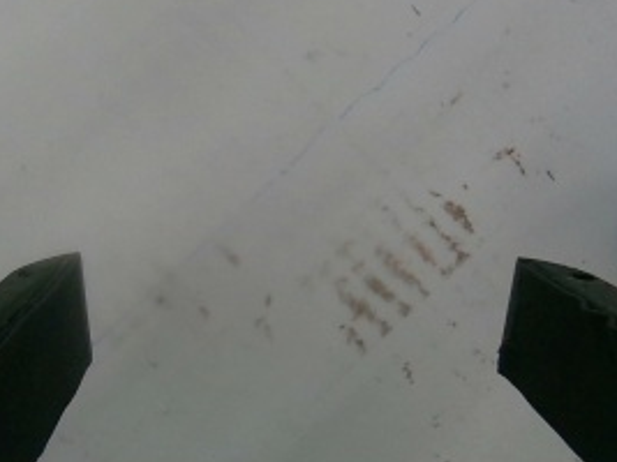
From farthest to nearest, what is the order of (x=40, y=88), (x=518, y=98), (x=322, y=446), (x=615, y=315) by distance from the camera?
1. (x=518, y=98)
2. (x=322, y=446)
3. (x=40, y=88)
4. (x=615, y=315)

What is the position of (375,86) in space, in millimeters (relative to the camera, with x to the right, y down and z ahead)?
(26, -58, 209)

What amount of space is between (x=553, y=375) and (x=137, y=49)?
17.4cm

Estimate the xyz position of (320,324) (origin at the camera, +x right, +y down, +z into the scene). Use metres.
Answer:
(0.004, 0.038, 0.202)

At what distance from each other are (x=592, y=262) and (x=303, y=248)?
0.411 feet

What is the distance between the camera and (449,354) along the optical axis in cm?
21.4

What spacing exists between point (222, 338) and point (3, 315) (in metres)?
0.131

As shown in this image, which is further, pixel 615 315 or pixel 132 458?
pixel 132 458

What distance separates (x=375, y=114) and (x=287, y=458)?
5.62 inches

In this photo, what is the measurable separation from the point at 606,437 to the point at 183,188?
0.154 m

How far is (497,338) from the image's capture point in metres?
0.219

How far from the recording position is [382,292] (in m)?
0.208

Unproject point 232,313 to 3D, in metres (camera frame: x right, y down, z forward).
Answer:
(-0.030, 0.032, 0.195)

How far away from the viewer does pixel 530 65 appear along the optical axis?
0.736 feet

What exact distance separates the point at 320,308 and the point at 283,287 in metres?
0.017

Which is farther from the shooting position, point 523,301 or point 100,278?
point 100,278

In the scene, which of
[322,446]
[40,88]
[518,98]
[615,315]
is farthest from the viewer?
[518,98]

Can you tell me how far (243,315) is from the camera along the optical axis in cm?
19.6

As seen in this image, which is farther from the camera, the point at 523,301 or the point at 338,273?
the point at 338,273

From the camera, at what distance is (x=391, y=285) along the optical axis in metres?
0.209

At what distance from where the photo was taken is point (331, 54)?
0.674ft

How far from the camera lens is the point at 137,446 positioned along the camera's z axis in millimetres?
186

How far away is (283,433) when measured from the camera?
19.8 cm
